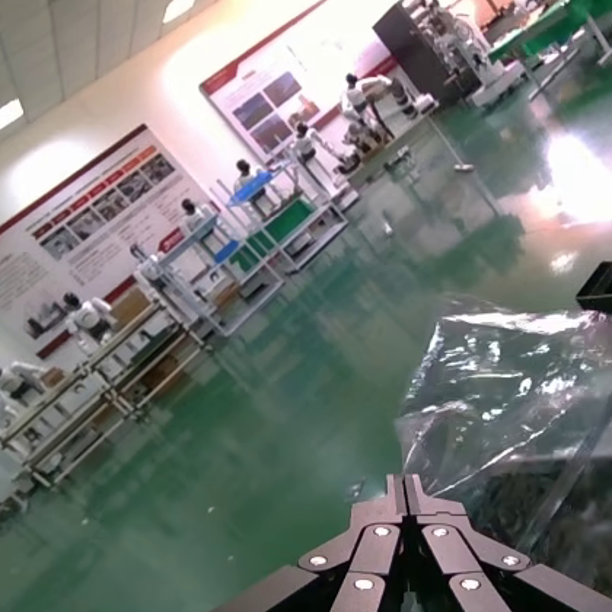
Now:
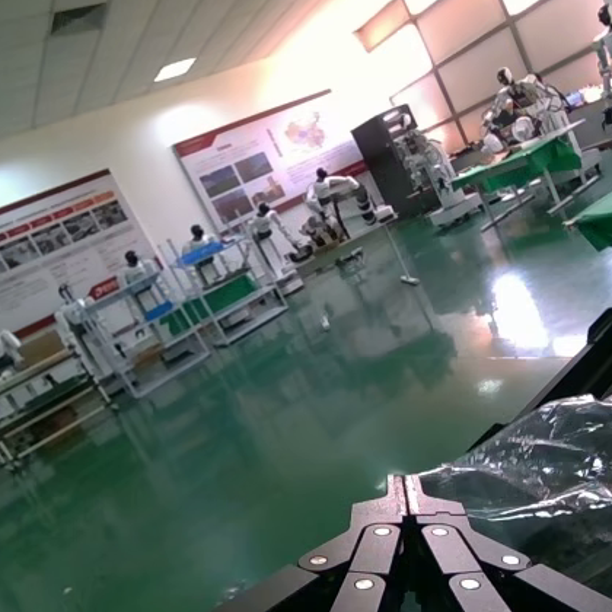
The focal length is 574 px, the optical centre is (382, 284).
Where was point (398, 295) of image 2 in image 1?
[454, 186]
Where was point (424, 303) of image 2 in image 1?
[483, 189]
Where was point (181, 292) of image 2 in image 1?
[242, 228]
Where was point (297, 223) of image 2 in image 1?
[339, 135]
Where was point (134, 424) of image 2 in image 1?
[230, 360]
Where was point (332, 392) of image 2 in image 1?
[409, 294]
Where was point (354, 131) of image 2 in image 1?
[376, 27]
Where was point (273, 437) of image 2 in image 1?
[361, 347]
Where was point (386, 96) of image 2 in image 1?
out of view
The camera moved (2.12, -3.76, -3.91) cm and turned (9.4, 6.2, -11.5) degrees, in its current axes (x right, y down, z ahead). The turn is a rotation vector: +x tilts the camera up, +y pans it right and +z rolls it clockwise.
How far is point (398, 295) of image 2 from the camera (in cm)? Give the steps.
Match in image 1: (454, 186)
Lens distortion: small
Corrected for the turn = (454, 186) rotated by (-9.4, -6.2, 11.5) degrees = (400, 291)
Disparity in y = 291 - 295 = -4 px, too small to triangulate
Depth ≈ 505.4 cm
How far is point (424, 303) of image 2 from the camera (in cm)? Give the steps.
Match in image 1: (483, 189)
Lens distortion: small
Corrected for the turn = (483, 189) rotated by (-9.4, -6.2, 11.5) degrees = (427, 299)
Disparity in y = 299 - 303 = -4 px, too small to triangulate
Depth ≈ 453.7 cm
